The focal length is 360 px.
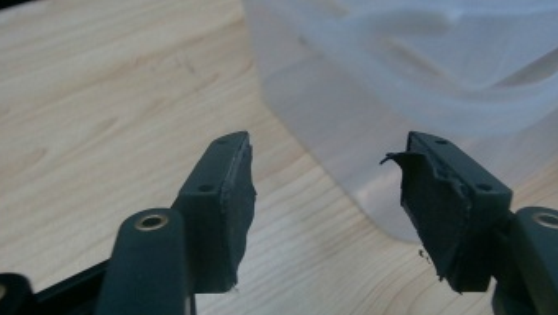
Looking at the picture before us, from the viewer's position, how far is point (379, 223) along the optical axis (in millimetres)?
196

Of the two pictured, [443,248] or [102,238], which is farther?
[102,238]

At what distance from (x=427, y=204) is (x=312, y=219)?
113mm

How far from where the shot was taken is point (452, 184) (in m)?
0.082

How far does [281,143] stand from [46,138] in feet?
0.558

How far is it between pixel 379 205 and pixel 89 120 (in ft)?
0.719

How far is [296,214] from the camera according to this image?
0.676 ft

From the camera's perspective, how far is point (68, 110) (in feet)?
0.936

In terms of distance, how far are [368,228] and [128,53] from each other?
0.859 feet

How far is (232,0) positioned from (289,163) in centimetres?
22.4

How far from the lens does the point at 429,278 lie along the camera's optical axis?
0.174m

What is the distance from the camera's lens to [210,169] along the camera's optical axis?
9.0cm

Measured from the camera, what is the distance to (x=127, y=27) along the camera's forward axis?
1.172ft

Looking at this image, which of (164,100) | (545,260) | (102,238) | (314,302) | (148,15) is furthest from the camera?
(148,15)

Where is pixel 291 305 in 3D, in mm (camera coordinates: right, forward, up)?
(6, 174, -74)

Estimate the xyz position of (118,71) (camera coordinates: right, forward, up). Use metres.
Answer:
(-0.134, 0.311, 0.072)

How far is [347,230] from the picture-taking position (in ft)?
0.643

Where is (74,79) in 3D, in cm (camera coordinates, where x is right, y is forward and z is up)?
(-17.0, 31.0, 6.5)

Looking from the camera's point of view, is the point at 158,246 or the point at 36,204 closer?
the point at 158,246

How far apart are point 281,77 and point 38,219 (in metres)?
0.170

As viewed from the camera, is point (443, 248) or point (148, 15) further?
point (148, 15)

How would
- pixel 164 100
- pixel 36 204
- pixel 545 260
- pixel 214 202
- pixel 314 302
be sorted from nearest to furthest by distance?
pixel 545 260 → pixel 214 202 → pixel 314 302 → pixel 36 204 → pixel 164 100

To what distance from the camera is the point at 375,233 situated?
0.193m
